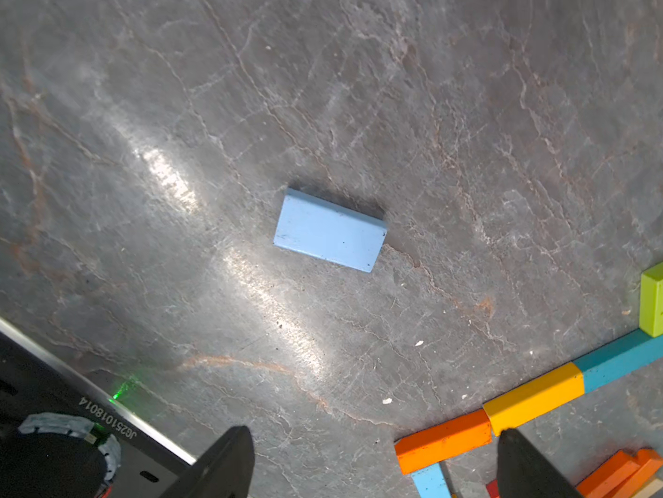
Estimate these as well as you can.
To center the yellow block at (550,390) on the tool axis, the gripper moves 15.7 cm right and 12.7 cm down.
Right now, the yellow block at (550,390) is 24.5 cm from the gripper tips.
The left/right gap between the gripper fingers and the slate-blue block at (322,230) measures 2.7 cm left.
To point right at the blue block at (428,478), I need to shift 5.4 cm right and 21.5 cm down.
